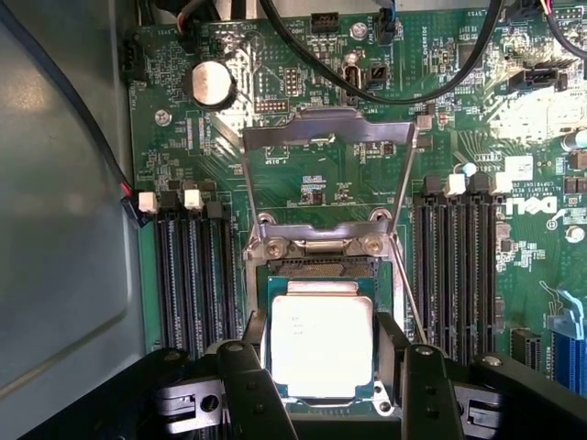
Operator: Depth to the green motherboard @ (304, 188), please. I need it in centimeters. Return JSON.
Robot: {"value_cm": 17.4}
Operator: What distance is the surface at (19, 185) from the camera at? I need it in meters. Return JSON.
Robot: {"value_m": 0.106}
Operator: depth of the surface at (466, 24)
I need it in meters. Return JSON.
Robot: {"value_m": 0.166}
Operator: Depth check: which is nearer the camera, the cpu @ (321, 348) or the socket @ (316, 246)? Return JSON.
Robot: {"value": "cpu"}
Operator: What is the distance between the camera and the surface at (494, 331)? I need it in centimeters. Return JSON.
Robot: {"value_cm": 17.4}
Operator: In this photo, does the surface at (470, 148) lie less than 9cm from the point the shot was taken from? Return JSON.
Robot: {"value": false}
